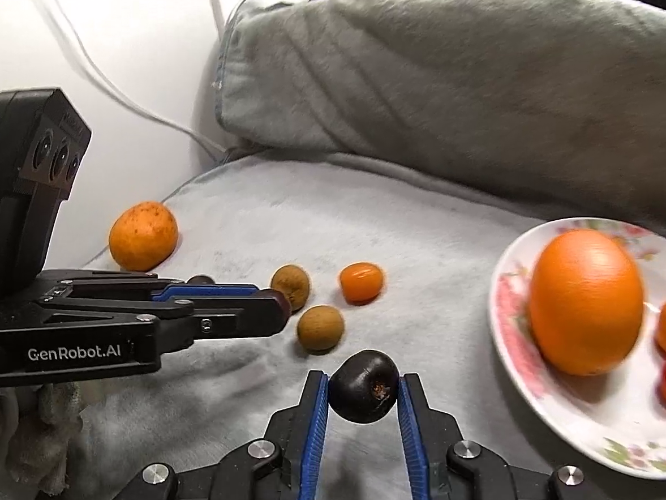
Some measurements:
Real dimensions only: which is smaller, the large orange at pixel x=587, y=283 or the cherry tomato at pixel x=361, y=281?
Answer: The cherry tomato.
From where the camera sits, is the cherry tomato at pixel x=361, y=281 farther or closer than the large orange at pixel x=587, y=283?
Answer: Farther.
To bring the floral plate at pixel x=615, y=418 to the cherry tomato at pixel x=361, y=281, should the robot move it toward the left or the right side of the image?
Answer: Left.
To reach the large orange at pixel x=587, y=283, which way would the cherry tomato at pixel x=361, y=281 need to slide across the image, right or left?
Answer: Right.
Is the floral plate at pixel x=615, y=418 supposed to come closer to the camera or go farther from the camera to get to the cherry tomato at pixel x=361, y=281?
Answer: Farther.
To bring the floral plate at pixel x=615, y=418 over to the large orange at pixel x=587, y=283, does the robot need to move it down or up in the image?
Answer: Up.
